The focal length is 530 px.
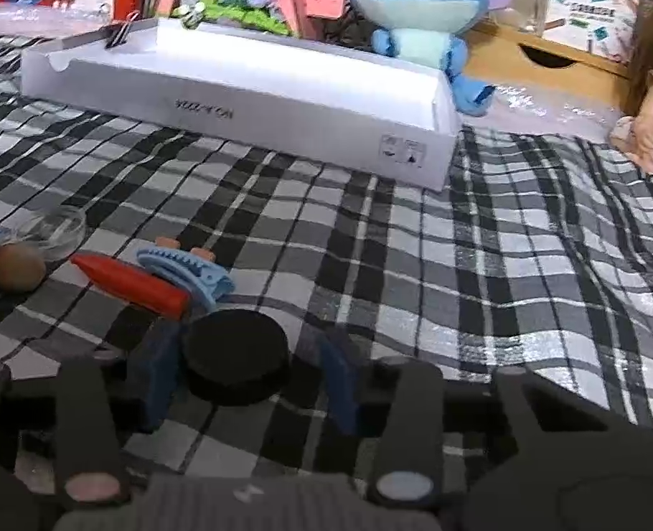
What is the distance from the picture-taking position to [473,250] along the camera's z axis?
0.261 m

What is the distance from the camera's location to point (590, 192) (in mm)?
345

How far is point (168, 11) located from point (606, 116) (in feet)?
1.668

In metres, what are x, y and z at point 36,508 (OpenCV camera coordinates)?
(-0.031, 0.028, 0.049)

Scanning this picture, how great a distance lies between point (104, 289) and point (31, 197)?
0.082 m

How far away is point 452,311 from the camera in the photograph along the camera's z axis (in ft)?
0.715

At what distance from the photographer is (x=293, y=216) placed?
25.2 cm

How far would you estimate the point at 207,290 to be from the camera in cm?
18.5

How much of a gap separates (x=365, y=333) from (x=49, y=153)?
19.9 cm

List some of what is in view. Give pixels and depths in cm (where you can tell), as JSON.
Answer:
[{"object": "blue comb-like clip", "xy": [184, 268], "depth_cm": 18.8}, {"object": "clear dish", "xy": [56, 224]}, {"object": "black round puck", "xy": [235, 353], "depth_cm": 14.8}]

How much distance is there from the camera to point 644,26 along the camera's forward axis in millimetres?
469

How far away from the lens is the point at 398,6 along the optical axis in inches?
18.22

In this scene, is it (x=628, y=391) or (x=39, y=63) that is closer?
(x=628, y=391)

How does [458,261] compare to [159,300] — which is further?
[458,261]

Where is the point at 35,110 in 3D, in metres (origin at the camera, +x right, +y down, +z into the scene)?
(-0.189, -0.099, 0.302)

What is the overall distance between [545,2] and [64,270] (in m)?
0.585

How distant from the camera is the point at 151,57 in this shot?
449mm
